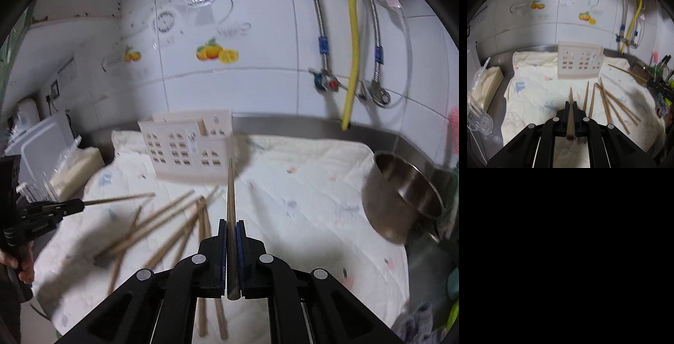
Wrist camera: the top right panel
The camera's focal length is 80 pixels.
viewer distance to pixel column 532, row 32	27.5 centimetres
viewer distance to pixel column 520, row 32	25.3 centimetres
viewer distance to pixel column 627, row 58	49.0 centimetres
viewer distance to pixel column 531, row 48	29.8 centimetres
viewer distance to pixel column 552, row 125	6.3 centimetres
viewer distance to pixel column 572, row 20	28.3 centimetres
